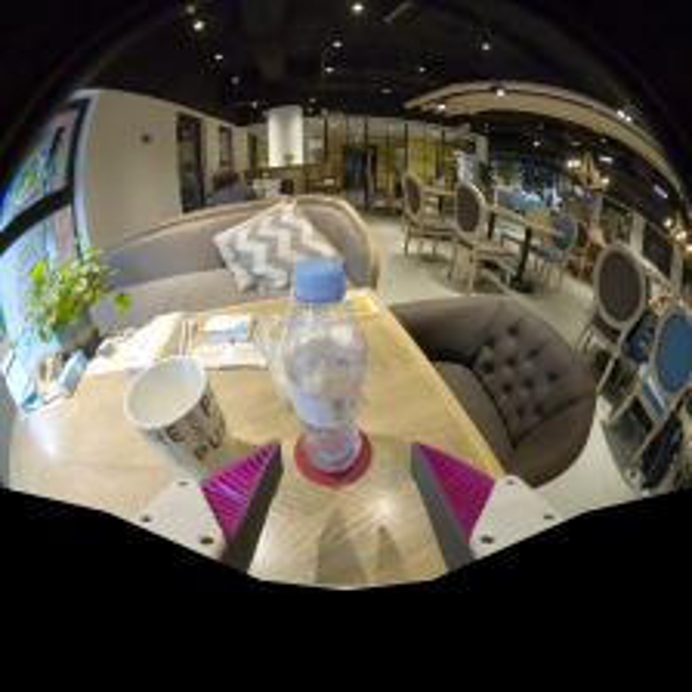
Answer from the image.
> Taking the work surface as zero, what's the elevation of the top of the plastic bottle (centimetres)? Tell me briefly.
Its top is 21.9 cm up.
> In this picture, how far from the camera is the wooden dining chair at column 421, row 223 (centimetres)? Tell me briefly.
About 249.6 cm.
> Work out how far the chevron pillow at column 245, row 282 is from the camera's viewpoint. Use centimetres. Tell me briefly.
The depth is 111.9 cm.
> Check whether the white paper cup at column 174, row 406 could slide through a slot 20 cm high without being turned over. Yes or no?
Yes.
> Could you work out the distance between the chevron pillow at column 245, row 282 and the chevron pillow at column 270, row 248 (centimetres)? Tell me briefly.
Somewhere around 18.6 cm.
